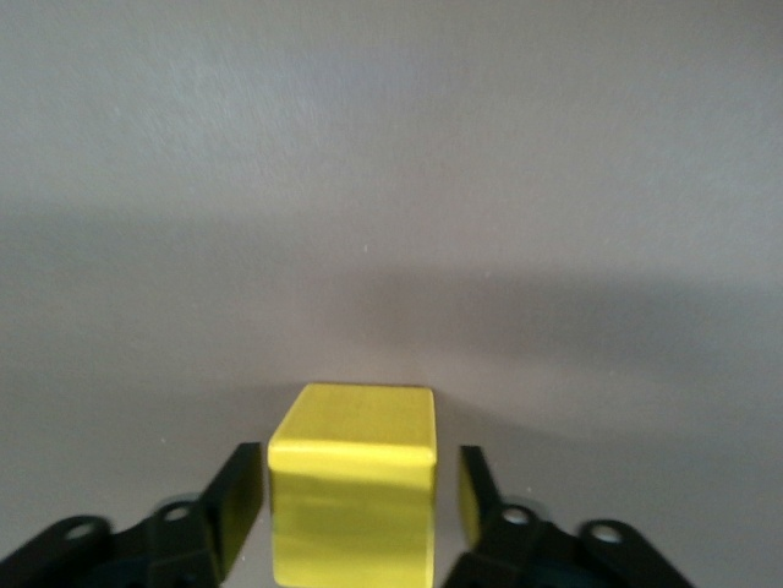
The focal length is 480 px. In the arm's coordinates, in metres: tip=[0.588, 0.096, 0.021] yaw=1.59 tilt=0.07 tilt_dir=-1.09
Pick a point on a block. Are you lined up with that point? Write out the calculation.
Block: at (351, 447)
Going straight down, the gripper lands at: (363, 468)
Error right in the image ≈ 0.000 m
Error up in the image ≈ 0.020 m
Image right, in the arm's axes = (cos(yaw), sin(yaw)) = (cos(1.59), sin(1.59)) = (-0.019, 1.000)
Image up, in the arm's axes = (-sin(yaw), cos(yaw)) = (-1.000, -0.019)
Move = error right × image right + error up × image up = 0.000 × (-0.019, 1.000) + 0.020 × (-1.000, -0.019) = (-0.020, 0.000) m
New position = tip + move = (0.588, 0.096) + (-0.020, 0.000) = (0.568, 0.096) m
Distance to move = √((-0.020)² + 0.000²) = 0.02000 m
Lined up (within 0.02 m)? 0.02000 ≥ 0.02, so no
